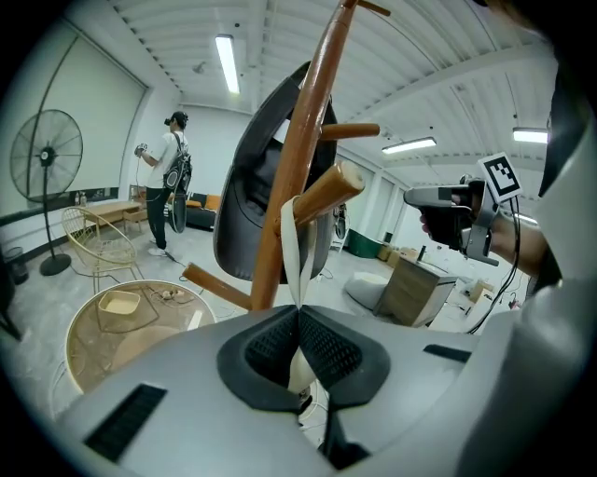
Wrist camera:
The coat rack at (303, 140) has a depth from the camera of 0.13 m.
The depth of the point at (380, 191) is 4.94 m.
The distance from the camera to the point at (200, 229) comes out to 2.83 m.
Straight-line distance, the coat rack at (303, 140) to the point at (355, 149): 5.03 m.
